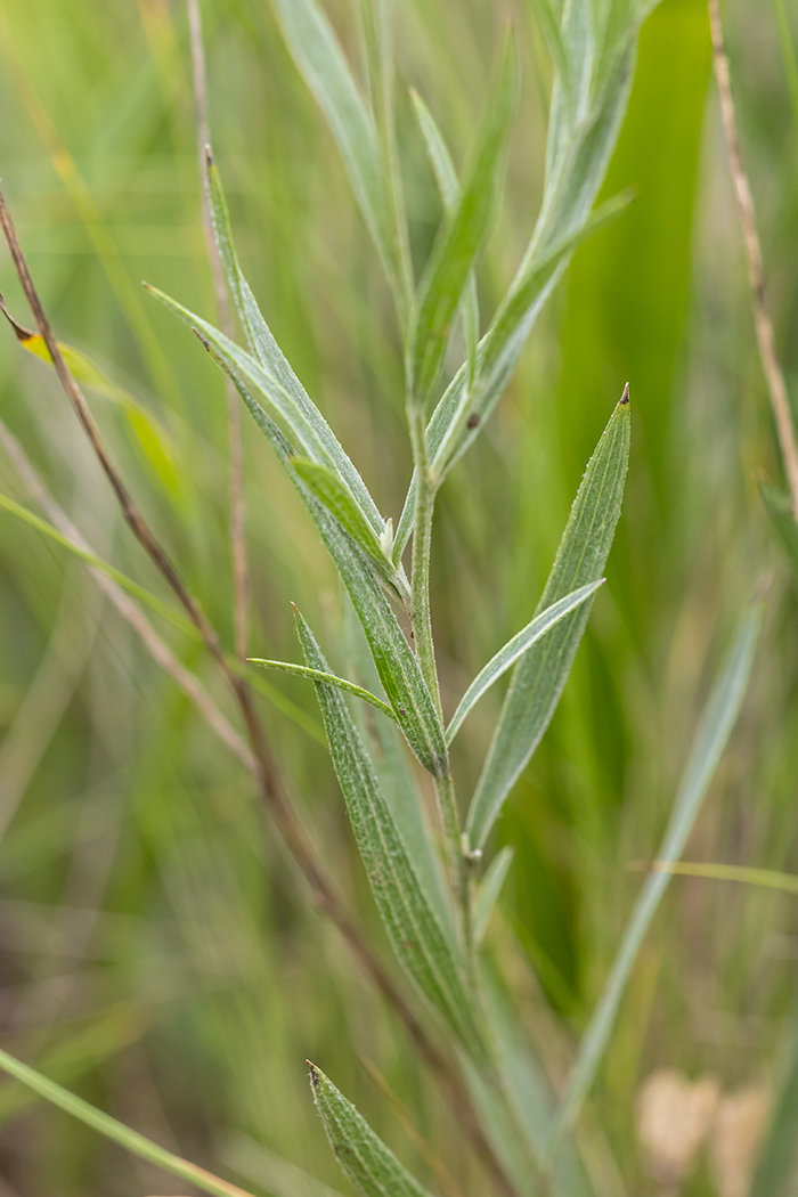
If I'm looking through this camera, how far away is the broad grass blade at (666,854)?
Answer:
9.6 inches
Based on this photo, what's the distance between the broad grass blade at (666,854) and the plant stem at (433,673)?
Answer:
2.9 inches
Checking: how far is the surface at (661,459) from my camera right now?
Answer:
14.1 inches
